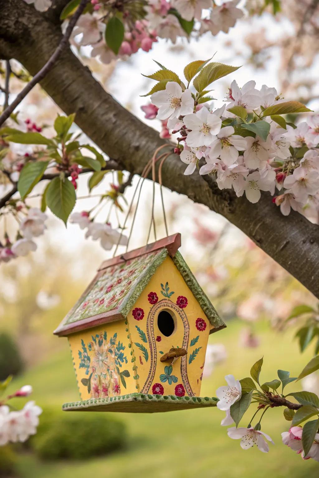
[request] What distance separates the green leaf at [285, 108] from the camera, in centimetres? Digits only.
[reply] 68.2
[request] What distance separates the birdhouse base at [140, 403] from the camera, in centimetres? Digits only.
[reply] 73.2
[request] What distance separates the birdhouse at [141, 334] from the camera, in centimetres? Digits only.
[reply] 76.0
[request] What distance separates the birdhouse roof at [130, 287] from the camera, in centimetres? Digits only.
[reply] 75.7
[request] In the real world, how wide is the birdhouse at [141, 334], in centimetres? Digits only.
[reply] 14.9
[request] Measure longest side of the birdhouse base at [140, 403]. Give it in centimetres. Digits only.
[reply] 15.6
